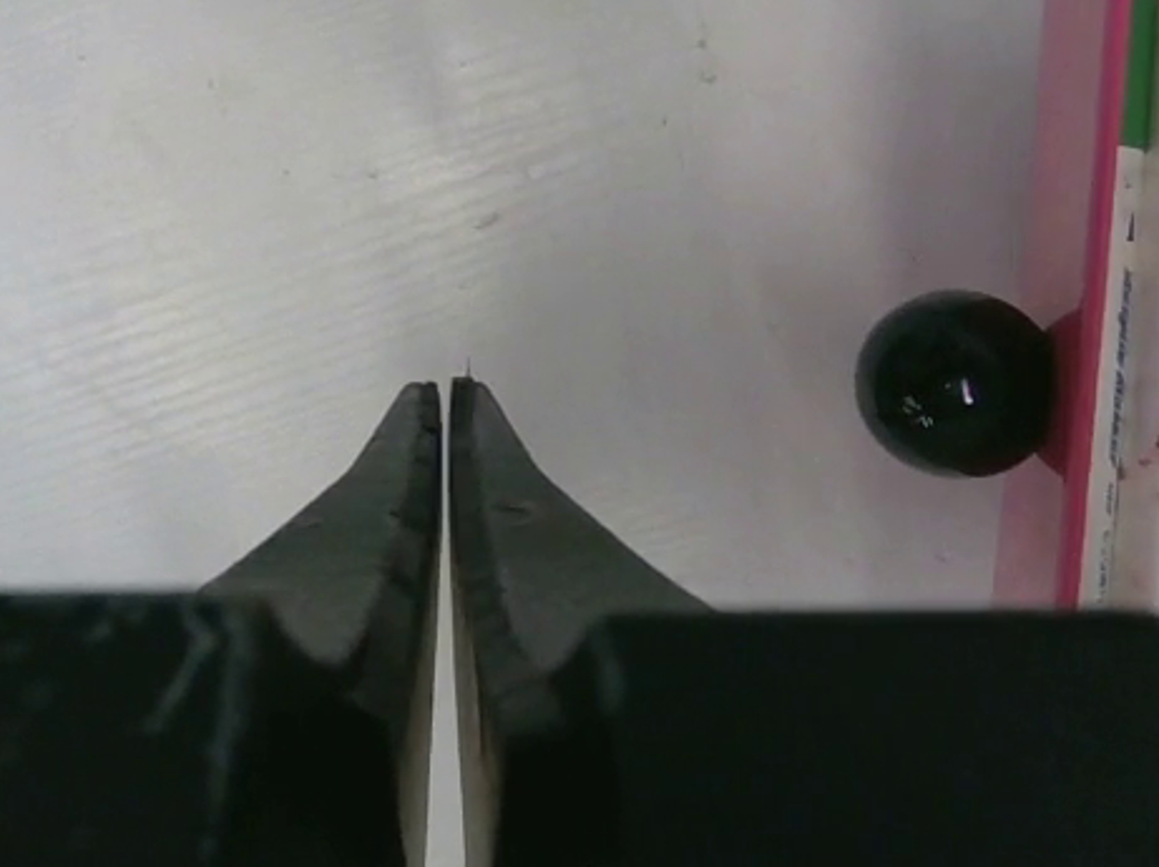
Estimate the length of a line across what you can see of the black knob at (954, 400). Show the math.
Actual size ~ 2.9 cm
Edges: (954, 292), (954, 473)
Size in pixels = 473 - 292 = 181 px
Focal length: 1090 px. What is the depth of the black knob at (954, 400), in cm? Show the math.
Distance = focal length * actual size / size in pixels = 1090 * 2.9 / 181 = 17.5 cm
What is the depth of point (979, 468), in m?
0.17
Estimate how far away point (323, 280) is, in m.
0.30
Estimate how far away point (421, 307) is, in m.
0.30
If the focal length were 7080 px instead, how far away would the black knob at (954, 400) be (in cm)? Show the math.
Distance = focal length * actual size / size in pixels = 7080 * 2.9 / 181 = 113.4 cm
